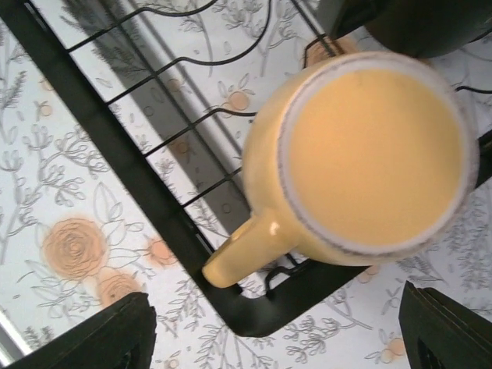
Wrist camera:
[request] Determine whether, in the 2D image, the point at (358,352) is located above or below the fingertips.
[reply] below
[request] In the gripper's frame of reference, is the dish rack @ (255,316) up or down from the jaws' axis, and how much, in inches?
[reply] down: 2.2
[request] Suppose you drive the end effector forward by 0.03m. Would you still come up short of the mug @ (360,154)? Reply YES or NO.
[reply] NO
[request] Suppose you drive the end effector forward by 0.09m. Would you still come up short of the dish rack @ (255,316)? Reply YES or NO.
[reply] NO
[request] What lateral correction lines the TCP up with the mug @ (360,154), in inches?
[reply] right: 0.8
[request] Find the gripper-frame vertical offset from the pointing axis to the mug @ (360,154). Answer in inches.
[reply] up: 1.6
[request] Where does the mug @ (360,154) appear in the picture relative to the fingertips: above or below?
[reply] above
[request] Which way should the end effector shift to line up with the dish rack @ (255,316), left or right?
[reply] left
